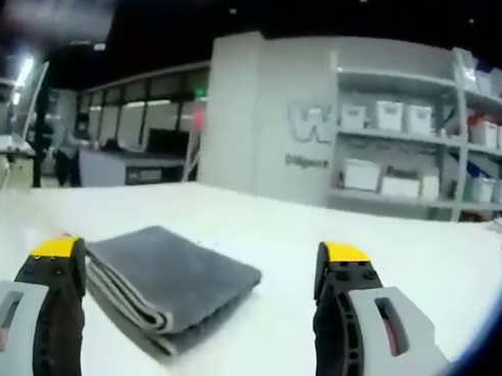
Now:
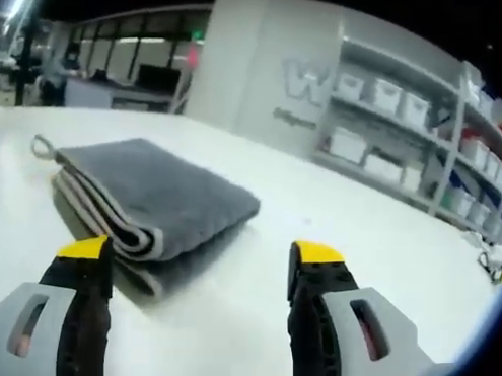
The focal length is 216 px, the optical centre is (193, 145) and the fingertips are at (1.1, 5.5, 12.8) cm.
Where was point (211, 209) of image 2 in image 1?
[214, 288]
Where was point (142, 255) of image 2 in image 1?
[159, 329]
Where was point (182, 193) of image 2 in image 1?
[189, 276]
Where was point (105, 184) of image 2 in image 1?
[126, 275]
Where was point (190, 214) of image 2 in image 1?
[196, 295]
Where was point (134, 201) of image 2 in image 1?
[150, 288]
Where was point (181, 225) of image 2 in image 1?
[189, 306]
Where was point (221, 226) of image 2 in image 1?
[224, 301]
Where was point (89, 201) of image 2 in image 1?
[116, 289]
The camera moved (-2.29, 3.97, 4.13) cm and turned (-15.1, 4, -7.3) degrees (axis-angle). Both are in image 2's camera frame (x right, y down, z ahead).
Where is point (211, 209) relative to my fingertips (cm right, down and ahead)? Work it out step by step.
Match in image 1: (214, 288)
Lens distortion: large, but it mostly cancels out here
With the camera's turn undone = (214, 288) rotated by (15.1, -4, 7.3) degrees = (184, 217)
Shift in x = 184 − 211 = -27 px
Pixels from centre = 184 − 193 = -9 px
Depth = (focal length × move right − pixels from centre × move ahead) / shift = (216 × (-2.29) − (-9) × 4.13) / (-27) = (-494.64 − (-37.17)) / (-27) = -457.47 / (-27) = 16.9 cm
Right of the camera ≈ 1.4 cm
Down from the camera ≈ 5.2 cm
Offset = (right, down, depth) − fingertips = (1.4, 5.2, 16.9) − (1.1, 5.5, 12.8) = (0.3, -0.3, 4.1) cm
Between the fingers? no
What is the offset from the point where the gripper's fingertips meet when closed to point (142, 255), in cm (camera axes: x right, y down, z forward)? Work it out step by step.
Match in image 1: (159, 329)
Lens distortion: too large to triangulate
Depth ≈ 11.0 cm
Right of the camera ≈ -3.0 cm
Down from the camera ≈ 6.3 cm
Offset = (right, down, depth) − fingertips = (-3.0, 6.3, 11.0) − (1.1, 5.5, 12.8) = (-4.1, 0.8, -1.8) cm
Between the fingers? maybe
